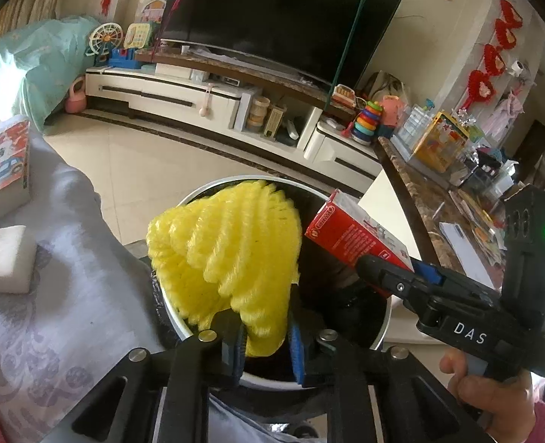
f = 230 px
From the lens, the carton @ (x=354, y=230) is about 15.5 cm away.
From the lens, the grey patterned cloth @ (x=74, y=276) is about 11.6 cm away.
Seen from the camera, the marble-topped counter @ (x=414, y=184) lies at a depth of 58.5 cm.
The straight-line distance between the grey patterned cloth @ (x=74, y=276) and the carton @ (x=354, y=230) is 19.8 cm.
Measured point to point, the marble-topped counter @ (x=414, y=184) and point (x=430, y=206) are 9.1 cm apart.
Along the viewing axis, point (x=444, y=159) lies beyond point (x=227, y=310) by 55.0 cm.
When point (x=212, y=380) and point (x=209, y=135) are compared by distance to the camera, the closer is point (x=212, y=380).
